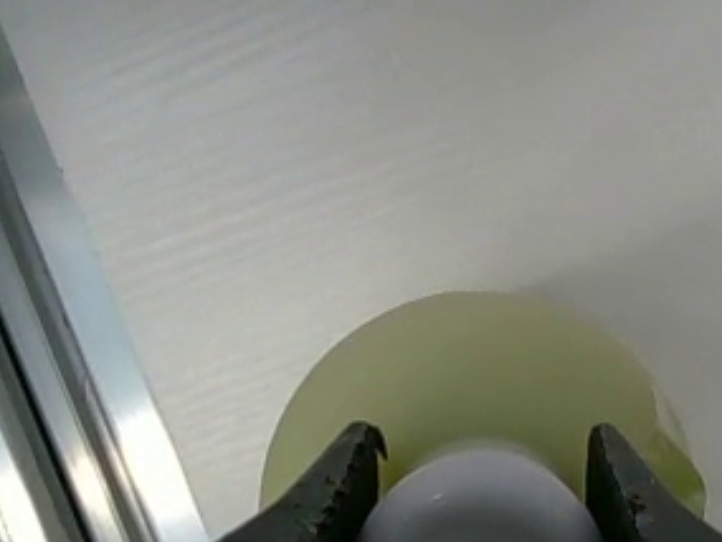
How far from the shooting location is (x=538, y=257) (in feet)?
0.936

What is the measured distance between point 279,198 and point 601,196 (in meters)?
0.093

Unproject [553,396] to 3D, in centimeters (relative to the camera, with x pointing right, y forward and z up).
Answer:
(3.1, 15.9, -2.0)

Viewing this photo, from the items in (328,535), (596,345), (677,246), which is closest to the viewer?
(328,535)

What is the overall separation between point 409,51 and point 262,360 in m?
0.099

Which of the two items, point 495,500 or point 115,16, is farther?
point 115,16

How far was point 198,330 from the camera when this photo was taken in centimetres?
29.3

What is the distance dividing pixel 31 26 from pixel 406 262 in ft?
0.420

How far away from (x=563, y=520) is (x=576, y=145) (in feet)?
0.629

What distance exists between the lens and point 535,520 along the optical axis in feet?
0.364

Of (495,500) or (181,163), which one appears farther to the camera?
(181,163)

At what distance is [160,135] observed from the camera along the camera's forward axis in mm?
299

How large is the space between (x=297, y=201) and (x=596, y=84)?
0.094 meters

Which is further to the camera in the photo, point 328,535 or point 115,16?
point 115,16

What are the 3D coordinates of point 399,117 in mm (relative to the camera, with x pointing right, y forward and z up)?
(12, 293, 44)

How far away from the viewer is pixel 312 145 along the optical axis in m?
0.294

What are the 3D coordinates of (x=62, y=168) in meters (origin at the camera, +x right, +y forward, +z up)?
(-0.084, 0.300, 0.029)

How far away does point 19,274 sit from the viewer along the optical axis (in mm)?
300

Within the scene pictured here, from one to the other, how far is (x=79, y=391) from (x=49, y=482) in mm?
28

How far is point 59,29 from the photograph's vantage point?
11.99 inches

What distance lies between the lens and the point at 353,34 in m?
0.296

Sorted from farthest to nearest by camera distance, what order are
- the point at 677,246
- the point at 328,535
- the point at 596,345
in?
the point at 677,246
the point at 596,345
the point at 328,535

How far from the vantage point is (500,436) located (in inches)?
6.04
